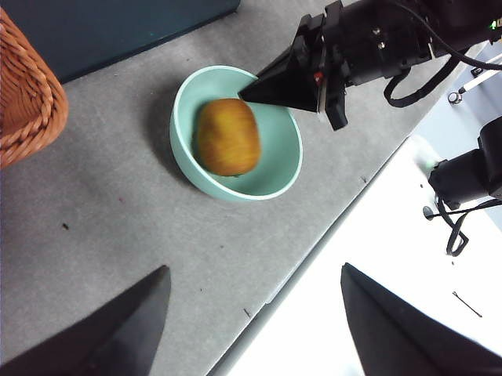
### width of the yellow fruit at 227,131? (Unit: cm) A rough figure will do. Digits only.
5

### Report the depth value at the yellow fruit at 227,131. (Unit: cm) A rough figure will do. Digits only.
30

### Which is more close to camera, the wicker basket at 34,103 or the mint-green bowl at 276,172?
wicker basket

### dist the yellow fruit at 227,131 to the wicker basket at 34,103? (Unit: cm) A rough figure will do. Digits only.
14

